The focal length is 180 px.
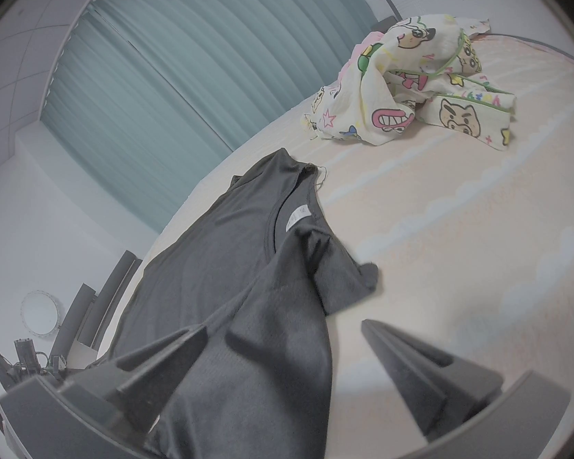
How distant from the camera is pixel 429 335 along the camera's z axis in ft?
0.208

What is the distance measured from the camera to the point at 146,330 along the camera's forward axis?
0.233 meters

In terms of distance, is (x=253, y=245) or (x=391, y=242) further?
(x=253, y=245)

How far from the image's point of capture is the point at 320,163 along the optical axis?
248 mm

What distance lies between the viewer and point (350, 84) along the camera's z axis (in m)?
0.166

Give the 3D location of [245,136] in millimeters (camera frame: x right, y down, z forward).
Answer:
(-361, -826, 1446)

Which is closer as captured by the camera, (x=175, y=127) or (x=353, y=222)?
(x=353, y=222)

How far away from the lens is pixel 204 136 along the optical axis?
1436 millimetres

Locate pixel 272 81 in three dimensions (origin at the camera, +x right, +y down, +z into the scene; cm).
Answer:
(-10.3, -116.6, 116.8)

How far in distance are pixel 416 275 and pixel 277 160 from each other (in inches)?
11.08

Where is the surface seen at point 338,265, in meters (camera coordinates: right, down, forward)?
(0.033, 0.023, 0.110)

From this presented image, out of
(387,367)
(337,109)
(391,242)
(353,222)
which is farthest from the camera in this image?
(337,109)

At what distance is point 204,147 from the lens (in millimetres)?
1503

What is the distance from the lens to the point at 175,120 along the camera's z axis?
1.311 metres

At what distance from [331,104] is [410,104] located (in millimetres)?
95

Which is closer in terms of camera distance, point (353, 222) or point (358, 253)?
point (358, 253)

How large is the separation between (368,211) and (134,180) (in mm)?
2456

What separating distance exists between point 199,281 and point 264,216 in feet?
0.411

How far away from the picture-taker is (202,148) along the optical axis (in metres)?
1.503

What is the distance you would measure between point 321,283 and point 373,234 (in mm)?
52

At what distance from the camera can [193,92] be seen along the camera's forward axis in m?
1.164

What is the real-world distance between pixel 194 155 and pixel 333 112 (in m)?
1.750

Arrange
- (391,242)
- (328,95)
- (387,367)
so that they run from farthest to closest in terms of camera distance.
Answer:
(328,95) > (391,242) > (387,367)
